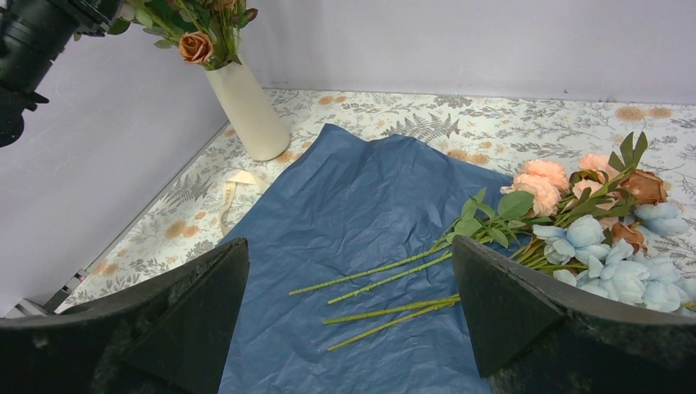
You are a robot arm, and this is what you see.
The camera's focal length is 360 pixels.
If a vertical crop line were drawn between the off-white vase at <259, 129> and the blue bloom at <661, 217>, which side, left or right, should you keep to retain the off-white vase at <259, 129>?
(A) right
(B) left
B
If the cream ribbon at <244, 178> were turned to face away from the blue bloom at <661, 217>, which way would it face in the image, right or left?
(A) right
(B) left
B
